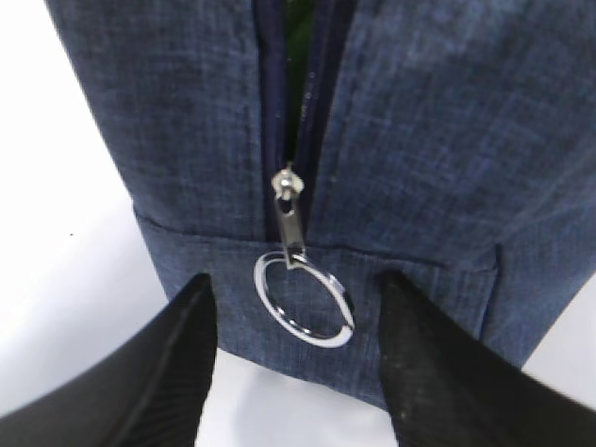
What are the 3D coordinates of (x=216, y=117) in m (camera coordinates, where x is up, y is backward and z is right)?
(0.022, -0.094, -0.017)

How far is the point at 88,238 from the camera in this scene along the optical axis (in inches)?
9.91

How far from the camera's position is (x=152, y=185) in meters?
0.113

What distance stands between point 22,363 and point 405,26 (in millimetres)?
216

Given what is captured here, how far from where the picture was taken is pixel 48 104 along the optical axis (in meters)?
0.342

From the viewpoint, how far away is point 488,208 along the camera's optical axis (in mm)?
91

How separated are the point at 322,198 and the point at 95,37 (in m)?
0.055

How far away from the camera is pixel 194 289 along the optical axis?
4.13 inches

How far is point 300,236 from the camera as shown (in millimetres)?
109

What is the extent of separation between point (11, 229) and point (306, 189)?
0.231 m

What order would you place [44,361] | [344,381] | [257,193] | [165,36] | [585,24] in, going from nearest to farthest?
[585,24], [165,36], [257,193], [344,381], [44,361]

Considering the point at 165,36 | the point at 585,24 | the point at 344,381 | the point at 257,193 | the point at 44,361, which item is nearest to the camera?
the point at 585,24

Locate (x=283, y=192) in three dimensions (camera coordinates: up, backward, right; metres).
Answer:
(0.007, -0.101, -0.003)

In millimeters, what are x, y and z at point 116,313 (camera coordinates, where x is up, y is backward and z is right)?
(-42, -219, -85)

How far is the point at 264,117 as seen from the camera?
9.1 cm

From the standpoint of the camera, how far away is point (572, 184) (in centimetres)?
9.0

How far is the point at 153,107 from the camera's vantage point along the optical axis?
0.314 feet

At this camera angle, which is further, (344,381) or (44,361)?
(44,361)

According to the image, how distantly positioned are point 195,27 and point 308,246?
5.6cm

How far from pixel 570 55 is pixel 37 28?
490mm

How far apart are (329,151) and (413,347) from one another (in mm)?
41

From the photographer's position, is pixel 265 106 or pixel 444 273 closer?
pixel 265 106

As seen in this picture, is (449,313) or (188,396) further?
(449,313)
